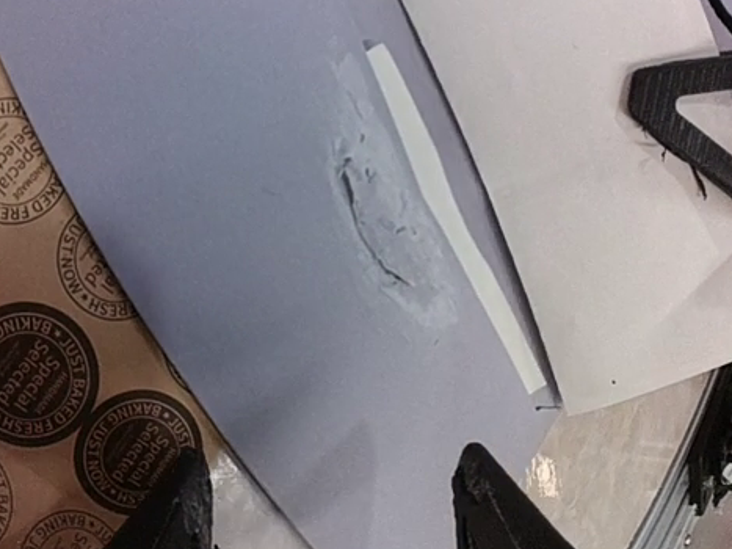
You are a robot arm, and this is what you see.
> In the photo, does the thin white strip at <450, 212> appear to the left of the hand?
nope
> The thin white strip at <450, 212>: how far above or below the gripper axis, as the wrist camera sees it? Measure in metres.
up: 0.01 meters
